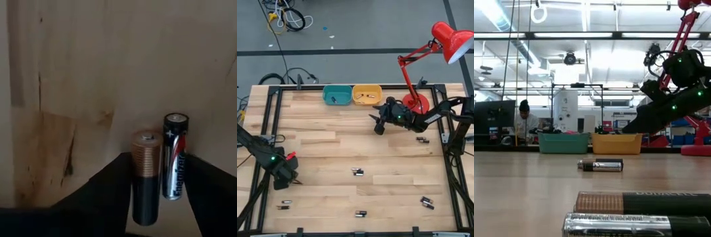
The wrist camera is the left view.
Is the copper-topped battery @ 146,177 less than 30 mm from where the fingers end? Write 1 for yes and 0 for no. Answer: 1
